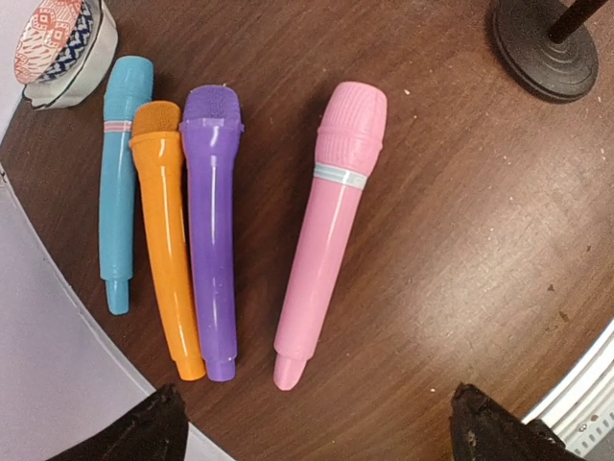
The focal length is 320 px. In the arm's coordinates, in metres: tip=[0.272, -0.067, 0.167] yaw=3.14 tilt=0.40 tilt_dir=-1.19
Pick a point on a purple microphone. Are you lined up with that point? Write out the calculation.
Purple microphone: pixel (212, 129)
Going straight down, the gripper lands at: (350, 297)
Offset right in the picture: about -0.092 m
Offset up in the picture: about 0.124 m
Picture right, in the arm's axes = (cos(yaw), sin(yaw)) = (cos(3.14), sin(3.14)) = (-1.000, 0.002)
Picture up, in the arm's axes = (-sin(yaw), cos(yaw)) = (-0.002, -1.000)
Move = offset right * picture right + offset up * picture up = -0.092 * (-1.000, 0.002) + 0.124 * (-0.002, -1.000) = (0.092, -0.124) m
Target = tip + move = (0.272, -0.067) + (0.092, -0.124) = (0.364, -0.191) m
Length of the move = sqrt(0.092^2 + (-0.124)^2) = 0.154 m
Lined up (within 0.02 m)? 0.154 >= 0.02, so no
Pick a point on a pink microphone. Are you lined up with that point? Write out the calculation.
Pink microphone: pixel (350, 133)
Going straight down, the gripper lands at: (350, 297)
Offset right in the picture: about 0.002 m
Offset up in the picture: about 0.114 m
Picture right, in the arm's axes = (cos(yaw), sin(yaw)) = (cos(3.14), sin(3.14)) = (-1.000, 0.002)
Picture up, in the arm's axes = (-sin(yaw), cos(yaw)) = (-0.002, -1.000)
Move = offset right * picture right + offset up * picture up = 0.002 * (-1.000, 0.002) + 0.114 * (-0.002, -1.000) = (-0.002, -0.114) m
Target = tip + move = (0.272, -0.067) + (-0.002, -0.114) = (0.270, -0.181) m
Length of the move = sqrt((-0.002)^2 + (-0.114)^2) = 0.114 m
Lined up (within 0.02 m)? 0.114 >= 0.02, so no
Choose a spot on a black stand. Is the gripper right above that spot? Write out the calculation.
Black stand: pixel (544, 45)
Going straight down, the gripper lands at: (350, 297)
Offset right in the picture: about 0.173 m
Offset up in the picture: about 0.213 m
Picture right, in the arm's axes = (cos(yaw), sin(yaw)) = (cos(3.14), sin(3.14)) = (-1.000, 0.002)
Picture up, in the arm's axes = (-sin(yaw), cos(yaw)) = (-0.002, -1.000)
Move = offset right * picture right + offset up * picture up = 0.173 * (-1.000, 0.002) + 0.213 * (-0.002, -1.000) = (-0.173, -0.213) m
Target = tip + move = (0.272, -0.067) + (-0.173, -0.213) = (0.099, -0.280) m
Length of the move = sqrt((-0.173)^2 + (-0.213)^2) = 0.274 m
Lined up (within 0.02 m)? 0.274 >= 0.02, so no
